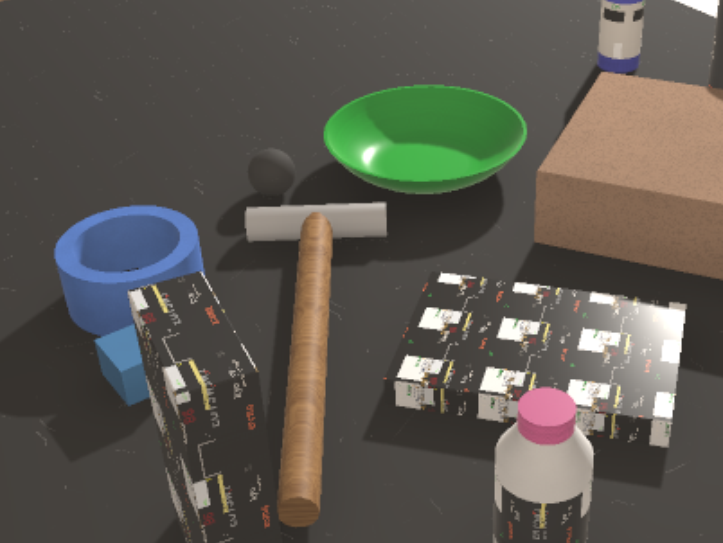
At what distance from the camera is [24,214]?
0.977 meters

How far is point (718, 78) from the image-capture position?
1070 millimetres

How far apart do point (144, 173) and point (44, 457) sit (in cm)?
35.5

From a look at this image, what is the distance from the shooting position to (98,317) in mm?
824

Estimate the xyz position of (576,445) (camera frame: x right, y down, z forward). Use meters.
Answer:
(0.111, 0.090, 0.587)

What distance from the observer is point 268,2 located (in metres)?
1.339

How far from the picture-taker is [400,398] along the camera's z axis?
74.9 centimetres

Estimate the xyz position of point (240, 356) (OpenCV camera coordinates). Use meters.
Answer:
(-0.056, 0.040, 0.540)

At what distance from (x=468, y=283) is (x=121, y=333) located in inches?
9.63

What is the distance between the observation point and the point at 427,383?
2.422 ft

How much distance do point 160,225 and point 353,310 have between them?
161mm

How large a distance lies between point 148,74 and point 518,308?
0.559 meters

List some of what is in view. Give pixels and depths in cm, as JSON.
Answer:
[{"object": "box", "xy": [213, 445], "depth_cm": 54.3}]

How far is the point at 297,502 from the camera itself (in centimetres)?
65.8

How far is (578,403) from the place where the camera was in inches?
28.10
